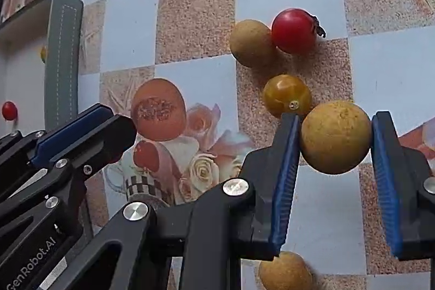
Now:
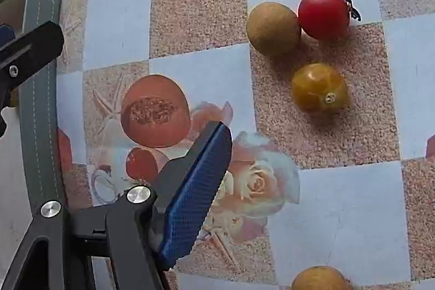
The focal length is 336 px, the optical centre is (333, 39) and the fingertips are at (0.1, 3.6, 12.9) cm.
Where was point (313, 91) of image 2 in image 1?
[278, 99]
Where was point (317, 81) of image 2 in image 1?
[282, 90]
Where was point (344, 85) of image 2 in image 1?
[308, 94]
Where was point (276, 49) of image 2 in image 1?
[252, 61]
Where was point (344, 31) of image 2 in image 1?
[314, 46]
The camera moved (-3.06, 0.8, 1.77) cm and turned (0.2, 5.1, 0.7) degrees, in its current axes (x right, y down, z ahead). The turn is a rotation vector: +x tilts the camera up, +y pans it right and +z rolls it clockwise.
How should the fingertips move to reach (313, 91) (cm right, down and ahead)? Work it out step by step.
Same point in image 1: (278, 99)
Lens distortion: small
With the camera's turn undone = (278, 99) rotated by (-0.2, -5.1, -0.7) degrees = (247, 102)
Disparity in x = 247 - 313 = -66 px
Pixels from centre = 247 - 333 = -86 px
Depth = (focal length × move right - pixels from centre × move ahead) / disparity = (336 × (-3.06) - (-86) × 1.77) / (-66) = (-1028.16 - (-152.22)) / (-66) = -875.94 / (-66) = 13.3 cm
Right of the camera = (x - centre x) × depth / focal length = (313 - 333) × 13.3 / 336 = -0.8 cm
Down from the camera = (y - centre y) × depth / focal length = (91 - 39) × 13.3 / 336 = 2.1 cm
From the fingertips = (right, down, depth) - fingertips = (-0.8, 2.1, 13.3) - (0.1, 3.6, 12.9) = (-0.9, -1.5, 0.4) cm
Between the fingers? maybe
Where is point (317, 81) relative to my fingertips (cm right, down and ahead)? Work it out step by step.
Same point in image 1: (282, 90)
Lens distortion: small
With the camera's turn undone = (282, 90) rotated by (-0.2, -5.1, -0.7) degrees = (252, 93)
Disparity in x = 252 - 317 = -65 px
Pixels from centre = 252 - 333 = -81 px
Depth = (focal length × move right - pixels from centre × move ahead) / disparity = (336 × (-3.06) - (-81) × 1.77) / (-65) = (-1028.16 - (-143.37)) / (-65) = -884.79 / (-65) = 13.6 cm
Right of the camera = (x - centre x) × depth / focal length = (317 - 333) × 13.6 / 336 = -0.6 cm
Down from the camera = (y - centre y) × depth / focal length = (81 - 39) × 13.6 / 336 = 1.7 cm
From the fingertips = (right, down, depth) - fingertips = (-0.6, 1.7, 13.6) - (0.1, 3.6, 12.9) = (-0.7, -1.9, 0.7) cm
Between the fingers? maybe
